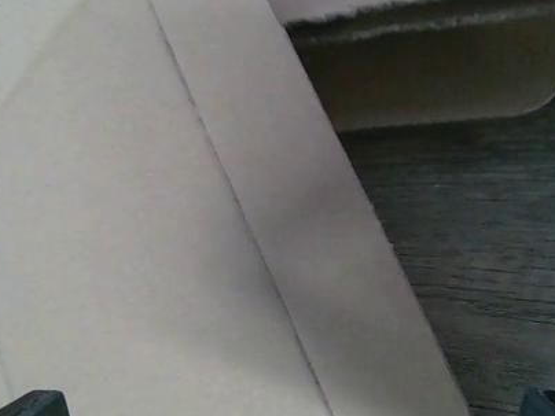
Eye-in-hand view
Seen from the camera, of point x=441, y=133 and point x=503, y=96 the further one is point x=441, y=133.
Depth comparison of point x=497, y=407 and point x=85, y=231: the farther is point x=85, y=231.
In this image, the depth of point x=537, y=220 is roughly 142 mm.
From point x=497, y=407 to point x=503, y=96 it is 82 mm.
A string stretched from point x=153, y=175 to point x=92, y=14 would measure 49 mm.
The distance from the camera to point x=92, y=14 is 151 mm.
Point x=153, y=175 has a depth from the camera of 144 mm.
